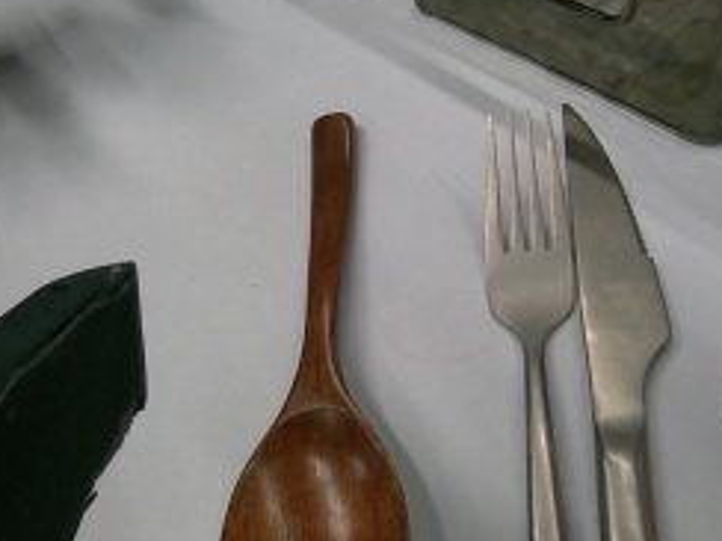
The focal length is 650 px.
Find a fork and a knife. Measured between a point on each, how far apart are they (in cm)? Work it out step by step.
Fork: pixel (528, 235), depth ~ 18.6 cm
Knife: pixel (619, 282), depth ~ 16.8 cm
Offset in the image plane ~ 2.3 cm
Depth offset = 18.6 - 16.8 = 1.8 cm
Distance = sqrt(offset in the image plane**2 + depth offset**2) = sqrt(2.3**2 + 1.8**2) = 2.9 cm
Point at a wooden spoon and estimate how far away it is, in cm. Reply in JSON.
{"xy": [315, 539], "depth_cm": 13.4}
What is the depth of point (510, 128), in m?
0.22
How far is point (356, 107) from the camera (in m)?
0.24
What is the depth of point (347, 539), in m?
0.13
